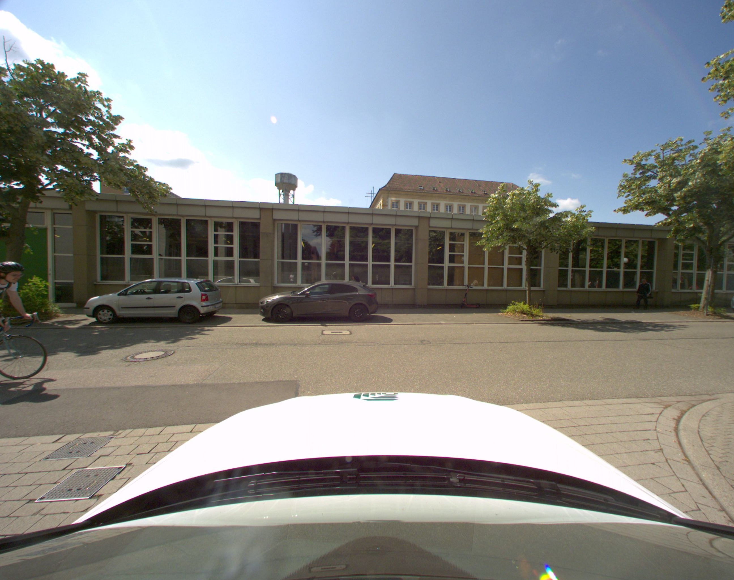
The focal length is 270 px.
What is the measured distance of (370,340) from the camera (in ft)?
22.9

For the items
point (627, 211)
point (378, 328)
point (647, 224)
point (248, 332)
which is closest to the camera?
point (248, 332)

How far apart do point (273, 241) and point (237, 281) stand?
2.59 meters

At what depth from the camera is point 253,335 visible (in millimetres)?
7414

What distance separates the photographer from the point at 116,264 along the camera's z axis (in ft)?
49.3

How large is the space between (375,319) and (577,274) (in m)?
13.4

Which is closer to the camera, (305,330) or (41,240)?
(305,330)

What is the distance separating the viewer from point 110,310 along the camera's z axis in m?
8.74

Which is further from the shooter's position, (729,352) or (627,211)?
(627,211)

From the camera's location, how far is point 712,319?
39.3ft

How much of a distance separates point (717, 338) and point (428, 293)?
9692mm

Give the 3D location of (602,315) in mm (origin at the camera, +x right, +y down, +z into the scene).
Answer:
(10705, 1229, 12759)

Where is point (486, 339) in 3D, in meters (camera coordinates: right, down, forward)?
(3.05, 1.34, 7.35)

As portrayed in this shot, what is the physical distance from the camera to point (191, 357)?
17.5 ft

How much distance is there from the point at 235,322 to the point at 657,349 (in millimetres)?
11733

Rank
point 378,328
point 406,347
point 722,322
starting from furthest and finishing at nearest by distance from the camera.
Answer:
point 722,322
point 378,328
point 406,347

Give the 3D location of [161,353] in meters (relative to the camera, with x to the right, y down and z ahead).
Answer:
(-4.20, 1.28, 5.49)

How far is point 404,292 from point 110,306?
37.8 feet

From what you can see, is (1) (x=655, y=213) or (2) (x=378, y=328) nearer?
(2) (x=378, y=328)

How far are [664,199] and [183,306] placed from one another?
63.7 ft

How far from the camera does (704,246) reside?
515 inches

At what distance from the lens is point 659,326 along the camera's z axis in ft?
33.3

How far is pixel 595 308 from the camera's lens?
50.0ft
